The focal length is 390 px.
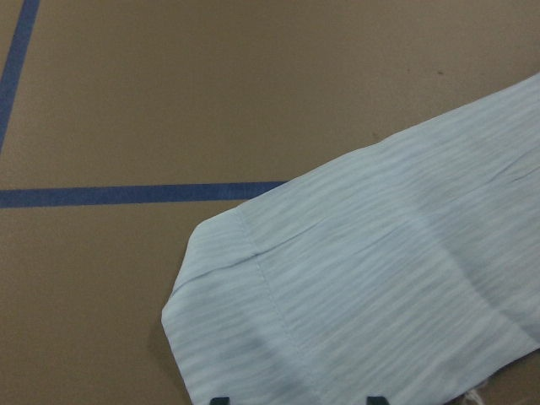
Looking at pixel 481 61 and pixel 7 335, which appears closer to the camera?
pixel 7 335

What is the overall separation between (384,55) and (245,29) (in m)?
0.091

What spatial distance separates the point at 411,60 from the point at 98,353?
24.1 cm

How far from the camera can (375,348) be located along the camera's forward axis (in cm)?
17.0

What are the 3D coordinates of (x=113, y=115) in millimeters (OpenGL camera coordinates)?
(-86, 49, -216)

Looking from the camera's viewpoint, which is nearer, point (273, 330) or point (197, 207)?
point (273, 330)

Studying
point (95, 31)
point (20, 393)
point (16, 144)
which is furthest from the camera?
point (95, 31)

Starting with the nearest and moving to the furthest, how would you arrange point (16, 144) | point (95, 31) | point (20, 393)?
point (20, 393)
point (16, 144)
point (95, 31)

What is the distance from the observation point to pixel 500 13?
0.281 meters

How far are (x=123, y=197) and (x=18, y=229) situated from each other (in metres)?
0.049

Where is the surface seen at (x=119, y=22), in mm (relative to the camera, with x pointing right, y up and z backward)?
(-95, 115, -247)

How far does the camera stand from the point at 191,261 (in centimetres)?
18.0

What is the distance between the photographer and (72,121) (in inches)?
8.34

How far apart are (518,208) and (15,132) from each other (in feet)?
0.880

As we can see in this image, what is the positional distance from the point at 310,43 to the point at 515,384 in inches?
8.46

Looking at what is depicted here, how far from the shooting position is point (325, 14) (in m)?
0.265

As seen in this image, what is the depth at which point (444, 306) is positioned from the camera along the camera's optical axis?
0.592 feet

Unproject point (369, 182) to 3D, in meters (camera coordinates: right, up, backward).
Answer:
(0.052, 0.012, -0.207)

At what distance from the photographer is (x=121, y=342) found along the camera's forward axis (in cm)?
16.6

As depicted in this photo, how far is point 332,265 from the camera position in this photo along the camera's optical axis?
18.5cm

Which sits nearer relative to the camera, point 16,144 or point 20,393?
point 20,393

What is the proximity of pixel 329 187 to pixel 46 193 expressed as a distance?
0.141 meters

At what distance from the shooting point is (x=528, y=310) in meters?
0.183
